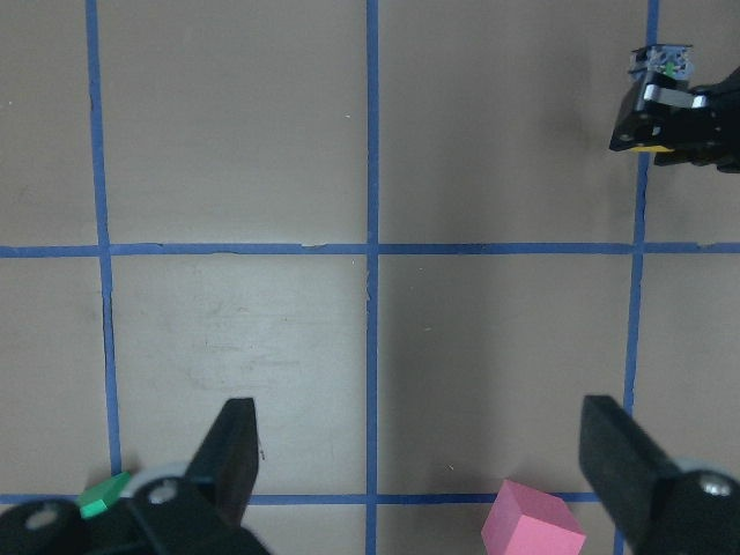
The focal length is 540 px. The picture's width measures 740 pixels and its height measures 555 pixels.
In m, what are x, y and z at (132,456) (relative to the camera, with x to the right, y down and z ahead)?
(-0.230, 0.168, 0.502)

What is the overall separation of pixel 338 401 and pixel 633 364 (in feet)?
0.896

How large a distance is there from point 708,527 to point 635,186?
44.5cm

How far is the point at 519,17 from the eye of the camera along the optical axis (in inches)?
18.16

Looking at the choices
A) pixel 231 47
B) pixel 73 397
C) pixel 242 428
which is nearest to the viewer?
pixel 242 428

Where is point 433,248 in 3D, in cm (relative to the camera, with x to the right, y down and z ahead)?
(4.8, -2.5, 48.2)

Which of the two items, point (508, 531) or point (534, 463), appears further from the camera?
point (534, 463)

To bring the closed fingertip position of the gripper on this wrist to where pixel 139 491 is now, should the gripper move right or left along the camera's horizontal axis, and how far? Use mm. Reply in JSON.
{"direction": "left", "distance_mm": 55}

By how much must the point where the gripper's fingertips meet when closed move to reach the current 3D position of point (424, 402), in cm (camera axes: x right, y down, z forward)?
(3.0, 7.8, 33.9)

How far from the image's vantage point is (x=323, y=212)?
477 mm

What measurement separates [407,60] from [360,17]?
0.053 metres

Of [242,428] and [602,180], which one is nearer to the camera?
[242,428]

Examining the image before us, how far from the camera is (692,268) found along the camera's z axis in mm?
488

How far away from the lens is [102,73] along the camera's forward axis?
46.1 centimetres

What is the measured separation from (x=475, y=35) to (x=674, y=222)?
9.52 inches

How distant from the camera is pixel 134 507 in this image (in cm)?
9.5

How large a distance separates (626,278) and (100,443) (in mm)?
506

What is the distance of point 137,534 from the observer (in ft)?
0.301

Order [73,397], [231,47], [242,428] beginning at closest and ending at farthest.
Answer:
[242,428], [231,47], [73,397]

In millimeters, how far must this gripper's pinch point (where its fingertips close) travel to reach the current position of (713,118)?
283

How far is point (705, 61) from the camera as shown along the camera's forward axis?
0.467 metres

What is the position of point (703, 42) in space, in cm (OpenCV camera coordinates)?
(28.1, -20.3, 46.6)

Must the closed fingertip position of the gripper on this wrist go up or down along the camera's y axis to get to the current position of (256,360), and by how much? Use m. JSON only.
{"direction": "down", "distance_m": 0.038}

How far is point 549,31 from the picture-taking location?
0.463 meters

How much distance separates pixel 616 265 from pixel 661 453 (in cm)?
40.7

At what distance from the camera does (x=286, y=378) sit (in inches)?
19.47

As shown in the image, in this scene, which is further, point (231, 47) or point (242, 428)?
point (231, 47)
